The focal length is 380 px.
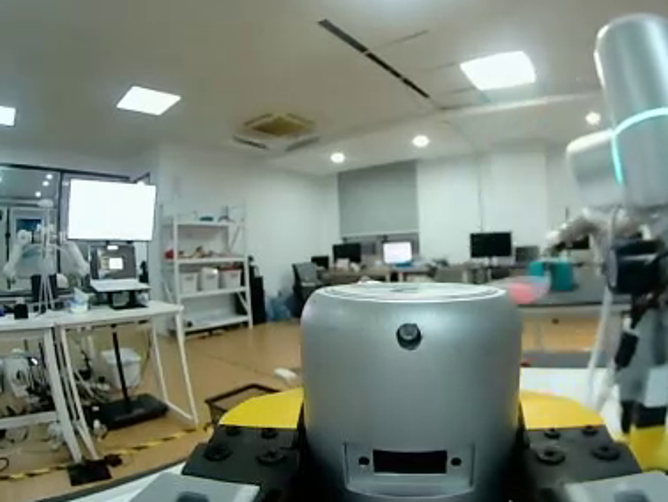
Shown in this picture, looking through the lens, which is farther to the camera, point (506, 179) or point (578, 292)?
point (506, 179)

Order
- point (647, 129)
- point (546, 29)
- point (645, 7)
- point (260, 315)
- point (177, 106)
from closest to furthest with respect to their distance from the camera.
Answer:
point (647, 129) → point (645, 7) → point (546, 29) → point (177, 106) → point (260, 315)

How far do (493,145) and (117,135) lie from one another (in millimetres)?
5223

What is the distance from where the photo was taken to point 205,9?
6.866ft

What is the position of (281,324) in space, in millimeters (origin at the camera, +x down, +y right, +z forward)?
(1044, -771, 5300)

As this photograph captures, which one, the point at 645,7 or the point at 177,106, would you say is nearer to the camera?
the point at 645,7

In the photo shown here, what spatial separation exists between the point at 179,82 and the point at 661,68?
145.85 inches

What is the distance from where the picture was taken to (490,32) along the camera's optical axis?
7.614 feet

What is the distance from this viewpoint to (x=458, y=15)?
215.8cm

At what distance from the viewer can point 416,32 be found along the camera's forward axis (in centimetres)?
243.9

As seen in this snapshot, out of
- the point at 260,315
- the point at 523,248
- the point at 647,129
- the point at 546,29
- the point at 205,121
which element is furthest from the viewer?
the point at 260,315

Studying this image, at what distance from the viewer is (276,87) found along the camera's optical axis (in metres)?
3.404

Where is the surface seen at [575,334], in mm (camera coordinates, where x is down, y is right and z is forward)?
(849, 2252, 2975)

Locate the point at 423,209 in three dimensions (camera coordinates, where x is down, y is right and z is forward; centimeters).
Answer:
(-61.0, 130.3, 536.8)

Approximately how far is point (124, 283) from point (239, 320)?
305.7 cm

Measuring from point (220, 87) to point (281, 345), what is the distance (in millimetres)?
2778

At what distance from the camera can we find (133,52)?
97.64 inches

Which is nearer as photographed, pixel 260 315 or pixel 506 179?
pixel 506 179

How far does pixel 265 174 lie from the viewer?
5671mm

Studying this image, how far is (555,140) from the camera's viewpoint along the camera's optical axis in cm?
430.6

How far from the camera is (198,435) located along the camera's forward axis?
1911 mm

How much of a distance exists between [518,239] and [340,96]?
3.006 m

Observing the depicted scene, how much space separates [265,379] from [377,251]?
3145 millimetres
